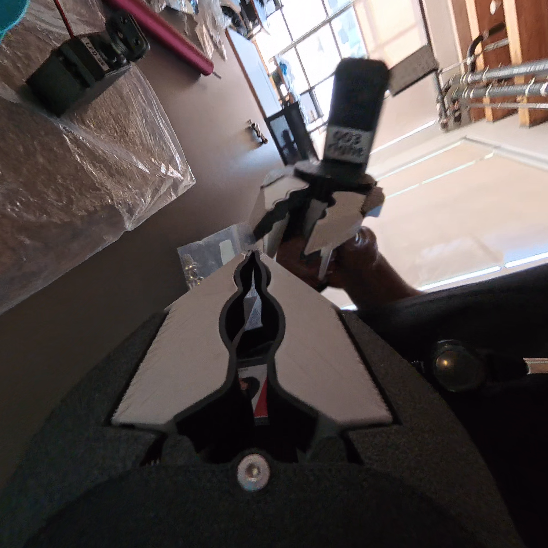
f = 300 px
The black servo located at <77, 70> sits 14.6 cm from the camera.
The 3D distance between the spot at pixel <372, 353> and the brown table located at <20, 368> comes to 13.0 cm.
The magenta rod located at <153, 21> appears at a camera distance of 27.5 cm.
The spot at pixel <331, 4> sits 509.9 cm from the camera.
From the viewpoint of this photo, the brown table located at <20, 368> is 10.9 cm away.
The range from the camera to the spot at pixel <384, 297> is 34.1 cm.
